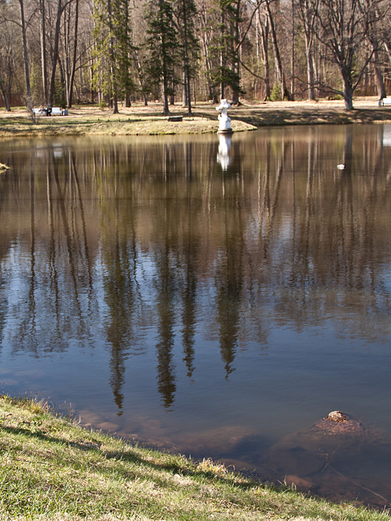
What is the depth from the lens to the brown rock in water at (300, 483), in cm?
630.5
